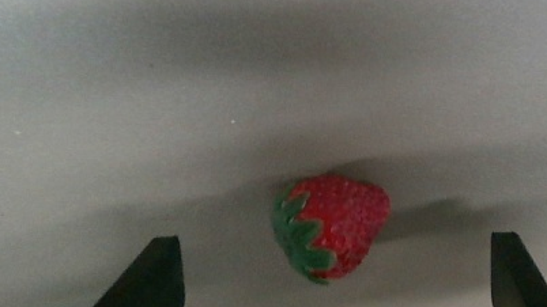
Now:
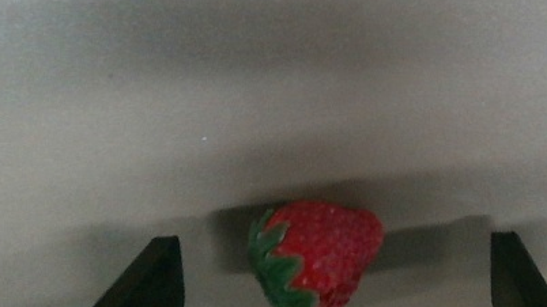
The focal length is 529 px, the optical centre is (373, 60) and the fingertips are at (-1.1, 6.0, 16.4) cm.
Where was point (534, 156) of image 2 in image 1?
[523, 138]
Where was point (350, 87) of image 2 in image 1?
[361, 76]
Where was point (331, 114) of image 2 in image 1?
[344, 100]
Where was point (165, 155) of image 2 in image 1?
[185, 141]
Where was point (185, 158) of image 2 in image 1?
[205, 142]
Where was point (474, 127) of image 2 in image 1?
[471, 111]
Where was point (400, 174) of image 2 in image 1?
[406, 154]
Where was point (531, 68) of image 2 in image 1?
[521, 60]
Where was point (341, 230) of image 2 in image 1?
[354, 200]
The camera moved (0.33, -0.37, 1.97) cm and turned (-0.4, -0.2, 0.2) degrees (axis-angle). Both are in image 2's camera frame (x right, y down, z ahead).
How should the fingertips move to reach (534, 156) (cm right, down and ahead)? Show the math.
In image 1: (523, 138)
Lens distortion: small
With the camera's turn undone = (523, 138) rotated by (0.4, 0.2, -0.2) degrees = (525, 134)
Parallax in y = 134 − 156 = -22 px
Pixels from centre = 134 − 60 = 74 px
Depth = (focal length × move down − pixels from centre × move ahead) ÷ parallax = (529 × (-0.37) − 74 × 1.97) ÷ (-22) = (-195.73 − 145.78) ÷ (-22) = -341.51 ÷ (-22) = 15.5 cm
Right of the camera = (x − centre x) × depth ÷ focal length = (534 − 373) × 15.5 ÷ 529 = 4.7 cm
Down from the camera = (y − centre y) × depth ÷ focal length = (156 − 60) × 15.5 ÷ 529 = 2.8 cm
Offset = (right, down, depth) − fingertips = (4.7, 2.8, 15.5) − (-1.1, 6.0, 16.4) = (5.8, -3.2, -0.9) cm
Is that point where the fingertips would close? no
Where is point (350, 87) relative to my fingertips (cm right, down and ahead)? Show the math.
In image 1: (361, 76)
Lens distortion: small
With the camera's turn undone = (361, 76) rotated by (0.4, 0.2, -0.2) degrees = (363, 72)
Parallax in y = 72 − 87 = -15 px
Pixels from centre = 72 − 60 = 12 px
Depth = (focal length × move down − pixels from centre × move ahead) ÷ parallax = (529 × (-0.37) − 12 × 1.97) ÷ (-15) = (-195.73 − 23.64) ÷ (-15) = -219.37 ÷ (-15) = 14.6 cm
Right of the camera = (x − centre x) × depth ÷ focal length = (350 − 373) × 14.6 ÷ 529 = -0.6 cm
Down from the camera = (y − centre y) × depth ÷ focal length = (87 − 60) × 14.6 ÷ 529 = 0.7 cm
Offset = (right, down, depth) − fingertips = (-0.6, 0.7, 14.6) − (-1.1, 6.0, 16.4) = (0.5, -5.3, -1.8) cm
Is that point where the fingertips would close? no
